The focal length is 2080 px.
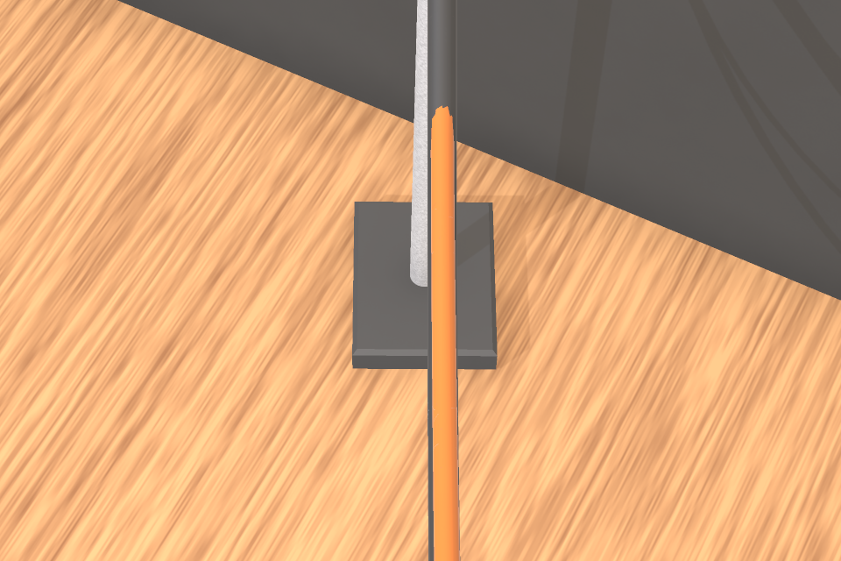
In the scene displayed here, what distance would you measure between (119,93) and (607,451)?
28.6 centimetres

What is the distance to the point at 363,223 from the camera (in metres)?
0.910

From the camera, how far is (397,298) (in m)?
0.890

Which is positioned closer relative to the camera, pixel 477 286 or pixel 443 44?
pixel 443 44

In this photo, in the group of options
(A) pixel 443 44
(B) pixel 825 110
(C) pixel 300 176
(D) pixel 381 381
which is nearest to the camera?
(A) pixel 443 44

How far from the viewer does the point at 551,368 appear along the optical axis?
89.0 centimetres

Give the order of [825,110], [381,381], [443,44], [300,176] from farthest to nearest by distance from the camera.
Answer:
1. [300,176]
2. [381,381]
3. [825,110]
4. [443,44]

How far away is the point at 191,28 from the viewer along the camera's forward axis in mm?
985

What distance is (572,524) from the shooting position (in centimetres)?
85.0

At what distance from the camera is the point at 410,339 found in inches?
34.60

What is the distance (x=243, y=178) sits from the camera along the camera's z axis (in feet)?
3.087

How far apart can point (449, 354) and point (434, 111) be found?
81 mm

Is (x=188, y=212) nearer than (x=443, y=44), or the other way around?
(x=443, y=44)

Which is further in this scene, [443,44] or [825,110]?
[825,110]

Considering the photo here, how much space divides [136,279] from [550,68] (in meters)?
0.202

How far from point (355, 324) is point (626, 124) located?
0.471 ft

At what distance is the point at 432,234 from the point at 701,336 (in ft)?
0.975

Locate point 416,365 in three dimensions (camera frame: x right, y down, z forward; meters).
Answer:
(-0.002, 0.036, 0.883)

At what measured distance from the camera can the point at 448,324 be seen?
615 mm

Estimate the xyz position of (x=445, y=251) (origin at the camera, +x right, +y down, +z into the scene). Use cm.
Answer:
(0.7, -0.9, 62.5)

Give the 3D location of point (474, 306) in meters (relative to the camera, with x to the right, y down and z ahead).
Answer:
(0.023, 0.011, 0.888)

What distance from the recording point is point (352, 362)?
88.1 cm

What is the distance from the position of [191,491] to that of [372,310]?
0.357ft
